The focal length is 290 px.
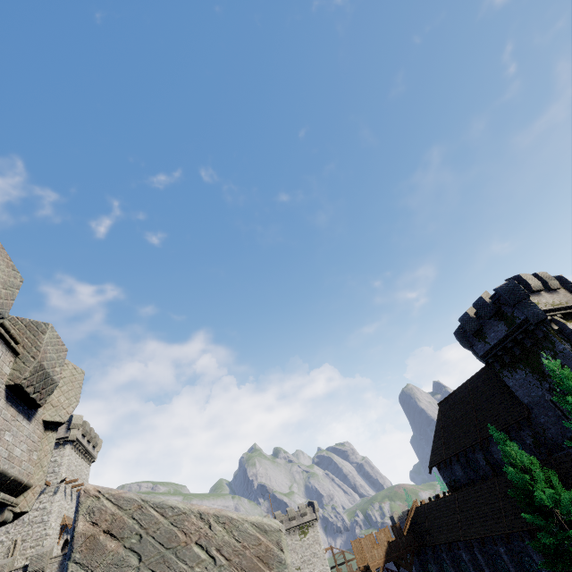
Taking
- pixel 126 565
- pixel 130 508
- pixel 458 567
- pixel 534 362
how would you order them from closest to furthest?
pixel 126 565 → pixel 130 508 → pixel 534 362 → pixel 458 567

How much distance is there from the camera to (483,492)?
83.6 feet

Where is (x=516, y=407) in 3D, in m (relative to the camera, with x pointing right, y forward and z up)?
(19.50, 24.23, -10.26)

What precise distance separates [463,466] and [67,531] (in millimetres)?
47420

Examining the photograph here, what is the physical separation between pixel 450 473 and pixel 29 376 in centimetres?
3870

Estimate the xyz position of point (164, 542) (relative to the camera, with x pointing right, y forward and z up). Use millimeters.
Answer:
(-725, 1712, -1533)

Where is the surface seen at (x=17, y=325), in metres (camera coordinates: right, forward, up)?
(-7.29, 7.76, -1.08)

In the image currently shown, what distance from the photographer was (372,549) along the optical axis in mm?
30000

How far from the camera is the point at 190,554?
1692 mm

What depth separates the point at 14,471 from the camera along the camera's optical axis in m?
6.79

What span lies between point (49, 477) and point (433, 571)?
4569 centimetres

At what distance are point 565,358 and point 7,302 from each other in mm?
30376

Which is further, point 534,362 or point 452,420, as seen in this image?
point 452,420

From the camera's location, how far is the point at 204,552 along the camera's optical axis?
5.60 feet

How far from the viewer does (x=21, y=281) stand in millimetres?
6738

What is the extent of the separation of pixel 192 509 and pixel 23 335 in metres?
8.57

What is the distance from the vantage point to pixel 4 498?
646cm

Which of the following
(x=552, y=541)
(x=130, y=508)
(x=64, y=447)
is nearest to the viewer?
(x=130, y=508)

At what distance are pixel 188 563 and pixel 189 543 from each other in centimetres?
9

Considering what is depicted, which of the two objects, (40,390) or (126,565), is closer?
(126,565)

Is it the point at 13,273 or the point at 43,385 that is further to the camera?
the point at 43,385

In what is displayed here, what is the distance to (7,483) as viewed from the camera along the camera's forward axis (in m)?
6.57

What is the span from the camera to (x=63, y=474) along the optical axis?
35.8 metres
